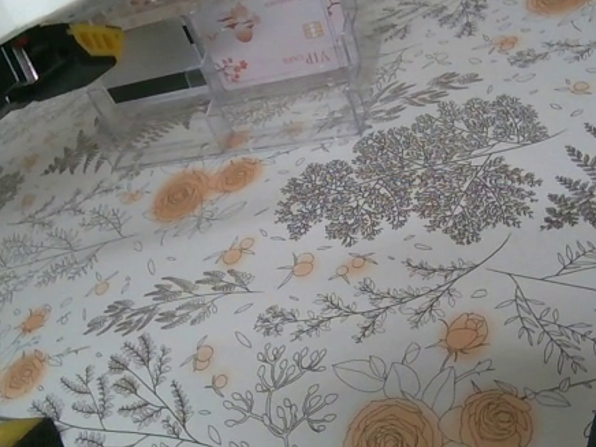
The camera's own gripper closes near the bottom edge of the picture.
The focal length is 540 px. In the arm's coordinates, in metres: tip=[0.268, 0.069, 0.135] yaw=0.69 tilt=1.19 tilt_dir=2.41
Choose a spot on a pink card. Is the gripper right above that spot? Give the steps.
Pink card: at (276, 34)
Spot straight below the gripper: below the picture
Gap right in the picture: about -0.049 m
Gap up in the picture: about 0.278 m
Picture right, in the arm's axes = (cos(yaw), sin(yaw)) = (cos(0.69), sin(0.69)) = (0.771, 0.637)
Picture up, in the arm's axes = (-sin(yaw), cos(yaw)) = (-0.637, 0.771)
Move = gap right * picture right + gap up * picture up = -0.049 * (0.771, 0.637) + 0.278 * (-0.637, 0.771) = (-0.215, 0.183) m
Target = tip + move = (0.268, 0.069) + (-0.215, 0.183) = (0.053, 0.252) m
Distance to move = sqrt((-0.215)^2 + 0.183^2) = 0.282 m
Lined up (within 0.02 m)? 0.282 >= 0.02, so no
